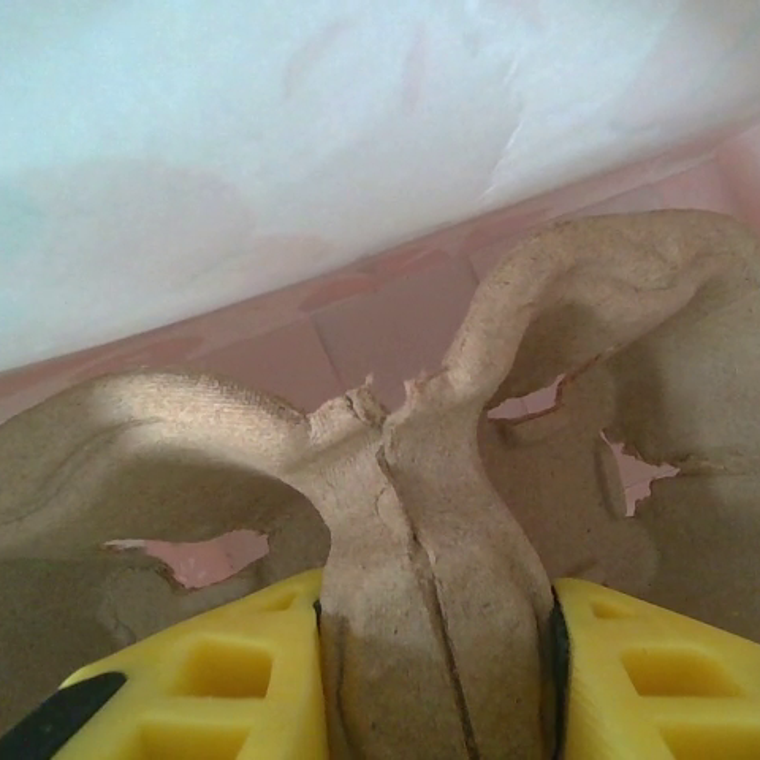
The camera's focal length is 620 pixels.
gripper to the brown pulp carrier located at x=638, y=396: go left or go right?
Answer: Right, no doubt.
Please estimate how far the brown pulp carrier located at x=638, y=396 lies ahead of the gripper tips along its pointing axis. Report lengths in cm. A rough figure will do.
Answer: Still 5 centimetres.
